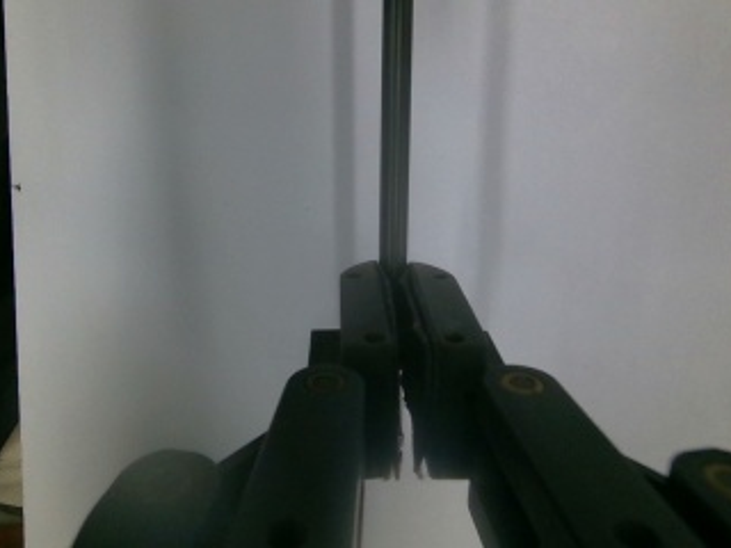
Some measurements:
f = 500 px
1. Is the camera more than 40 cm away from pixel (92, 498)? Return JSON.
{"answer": false}
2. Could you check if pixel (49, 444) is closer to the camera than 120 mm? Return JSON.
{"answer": false}
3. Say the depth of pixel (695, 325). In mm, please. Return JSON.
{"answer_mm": 152}
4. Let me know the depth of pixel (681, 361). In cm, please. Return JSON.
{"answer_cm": 15.4}
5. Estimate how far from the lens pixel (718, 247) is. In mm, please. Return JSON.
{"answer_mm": 149}
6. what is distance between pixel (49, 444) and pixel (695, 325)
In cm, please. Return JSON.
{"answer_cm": 20.9}
